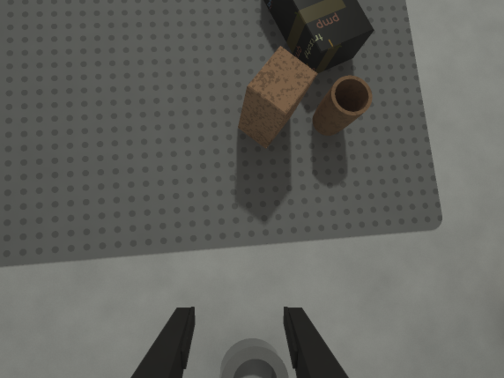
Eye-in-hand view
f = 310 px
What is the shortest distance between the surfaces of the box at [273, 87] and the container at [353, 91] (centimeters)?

1.8cm

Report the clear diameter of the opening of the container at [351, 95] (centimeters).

2.5cm

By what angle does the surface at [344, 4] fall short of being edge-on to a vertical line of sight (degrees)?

90°

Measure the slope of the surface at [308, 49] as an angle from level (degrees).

90°

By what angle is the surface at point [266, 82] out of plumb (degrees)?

90°

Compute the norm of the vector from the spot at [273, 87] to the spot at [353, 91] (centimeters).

8.1cm

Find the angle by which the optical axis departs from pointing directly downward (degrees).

12°

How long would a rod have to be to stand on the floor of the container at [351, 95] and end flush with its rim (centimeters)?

4.3cm

